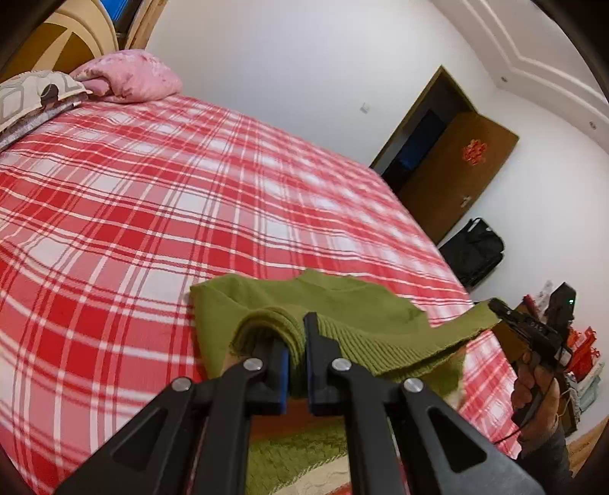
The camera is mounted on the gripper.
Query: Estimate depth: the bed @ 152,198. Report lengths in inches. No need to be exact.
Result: Its depth is about 12 inches.
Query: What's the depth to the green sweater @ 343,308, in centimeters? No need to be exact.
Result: Roughly 34 centimeters.
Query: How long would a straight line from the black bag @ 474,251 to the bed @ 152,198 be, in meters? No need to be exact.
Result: Just about 2.46 meters.
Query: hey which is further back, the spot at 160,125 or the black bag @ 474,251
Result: Looks like the black bag @ 474,251.
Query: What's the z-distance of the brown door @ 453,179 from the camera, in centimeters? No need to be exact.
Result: Roughly 212 centimeters.
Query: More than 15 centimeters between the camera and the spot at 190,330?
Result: yep
